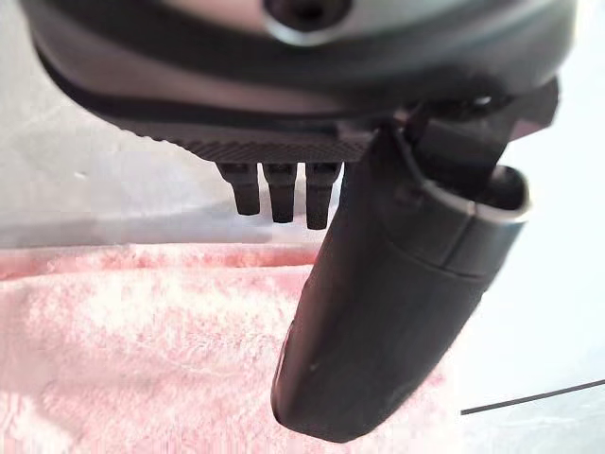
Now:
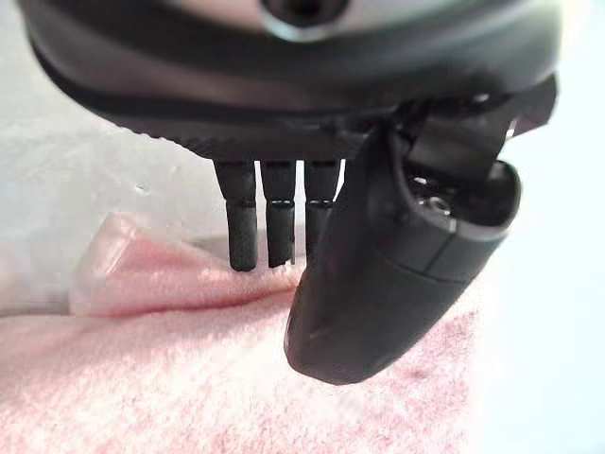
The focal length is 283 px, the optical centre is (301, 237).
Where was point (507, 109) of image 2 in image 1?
on the gripper
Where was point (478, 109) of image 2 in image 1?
on the gripper
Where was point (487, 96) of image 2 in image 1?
on the gripper
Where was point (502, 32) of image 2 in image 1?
on the gripper
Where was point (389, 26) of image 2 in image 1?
on the gripper
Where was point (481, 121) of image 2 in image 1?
on the gripper
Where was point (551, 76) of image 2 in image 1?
on the gripper
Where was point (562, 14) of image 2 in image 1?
on the gripper
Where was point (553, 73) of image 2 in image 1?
on the gripper
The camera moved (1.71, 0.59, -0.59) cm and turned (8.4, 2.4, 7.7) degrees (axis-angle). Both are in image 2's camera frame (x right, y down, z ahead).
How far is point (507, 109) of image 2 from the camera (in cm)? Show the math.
Match in image 1: it moves with the camera, so can't triangulate
Depth by eye ≈ 6.0 cm
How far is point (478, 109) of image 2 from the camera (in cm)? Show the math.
Match in image 1: it moves with the camera, so can't triangulate
Depth by eye ≈ 5.8 cm
